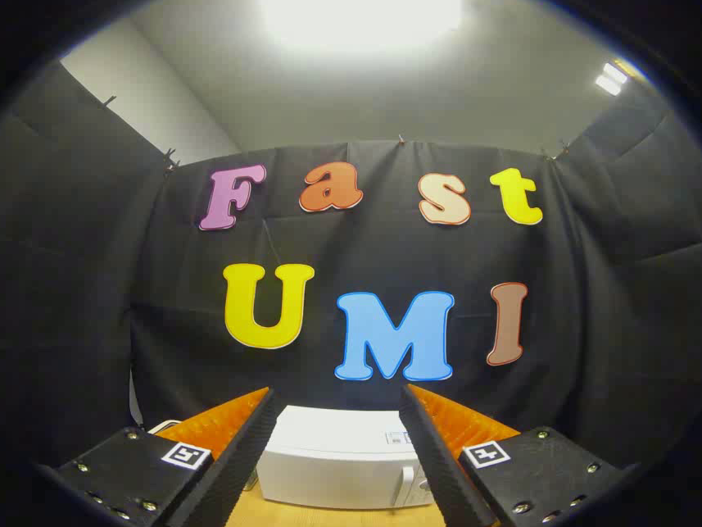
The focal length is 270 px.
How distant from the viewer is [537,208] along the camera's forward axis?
2.682 feet

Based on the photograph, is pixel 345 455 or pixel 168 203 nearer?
pixel 345 455

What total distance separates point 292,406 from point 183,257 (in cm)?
72.8

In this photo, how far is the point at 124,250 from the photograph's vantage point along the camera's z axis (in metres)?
0.788

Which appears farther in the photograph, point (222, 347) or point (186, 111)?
point (186, 111)

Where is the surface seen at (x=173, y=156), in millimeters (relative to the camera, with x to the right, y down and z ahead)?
(-938, -691, 1104)

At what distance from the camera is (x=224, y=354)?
2.469 feet

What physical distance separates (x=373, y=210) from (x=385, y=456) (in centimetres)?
79.9

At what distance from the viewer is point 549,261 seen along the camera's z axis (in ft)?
2.446

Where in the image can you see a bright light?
[359,11]

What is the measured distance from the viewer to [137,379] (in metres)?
0.721

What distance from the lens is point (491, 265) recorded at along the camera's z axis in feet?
2.512

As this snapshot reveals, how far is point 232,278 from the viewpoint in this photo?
0.835 m

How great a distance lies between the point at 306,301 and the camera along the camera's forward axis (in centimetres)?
79.0

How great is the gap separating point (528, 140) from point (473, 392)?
98.75 inches

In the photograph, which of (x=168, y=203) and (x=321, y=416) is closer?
(x=321, y=416)

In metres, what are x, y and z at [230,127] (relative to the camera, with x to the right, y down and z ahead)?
(-1.156, -1.575, 2.143)

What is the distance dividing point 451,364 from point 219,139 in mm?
2695

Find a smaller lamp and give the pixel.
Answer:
(607, 82)
